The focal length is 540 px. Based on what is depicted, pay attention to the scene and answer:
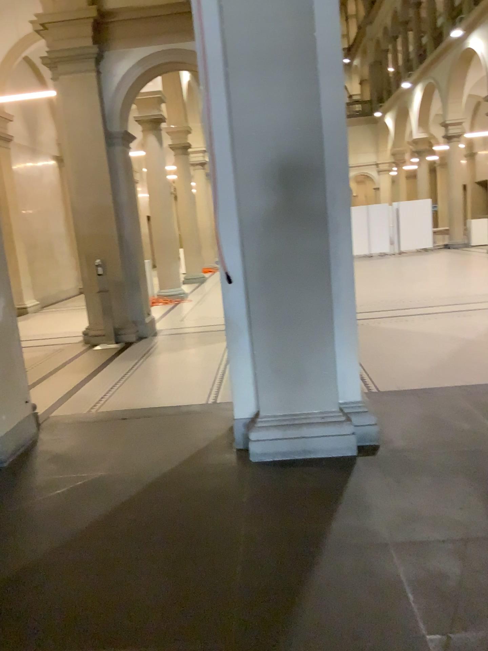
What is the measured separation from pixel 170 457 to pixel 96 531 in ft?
3.11

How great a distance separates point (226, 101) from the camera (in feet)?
11.3

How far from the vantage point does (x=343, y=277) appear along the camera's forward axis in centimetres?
367

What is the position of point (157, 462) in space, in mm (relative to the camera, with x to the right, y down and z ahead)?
(-591, 1000, 3744)

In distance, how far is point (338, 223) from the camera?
3555 mm

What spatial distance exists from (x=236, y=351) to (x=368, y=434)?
107 cm

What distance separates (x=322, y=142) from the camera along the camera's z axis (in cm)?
343

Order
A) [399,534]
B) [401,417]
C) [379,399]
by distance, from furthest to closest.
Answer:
[379,399]
[401,417]
[399,534]

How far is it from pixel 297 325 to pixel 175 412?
169 cm

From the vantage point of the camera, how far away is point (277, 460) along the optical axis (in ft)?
11.8

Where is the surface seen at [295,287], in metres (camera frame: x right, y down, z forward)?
(0.34, -0.20, 3.54)

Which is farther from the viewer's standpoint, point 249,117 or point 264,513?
point 249,117

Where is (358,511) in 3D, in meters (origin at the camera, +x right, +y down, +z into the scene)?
(0.62, 1.03, 2.89)

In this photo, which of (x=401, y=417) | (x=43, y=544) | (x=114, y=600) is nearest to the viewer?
(x=114, y=600)

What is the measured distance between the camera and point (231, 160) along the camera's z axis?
349 centimetres

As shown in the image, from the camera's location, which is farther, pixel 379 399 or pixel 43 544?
pixel 379 399

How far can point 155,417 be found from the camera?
15.3 ft

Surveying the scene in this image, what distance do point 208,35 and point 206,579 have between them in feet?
10.3

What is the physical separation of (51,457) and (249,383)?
1589mm

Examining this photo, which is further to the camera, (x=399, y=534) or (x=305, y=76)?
(x=305, y=76)

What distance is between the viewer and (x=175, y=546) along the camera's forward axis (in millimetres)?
2729

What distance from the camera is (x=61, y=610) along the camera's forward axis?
234 cm

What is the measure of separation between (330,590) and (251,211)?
2.20 meters
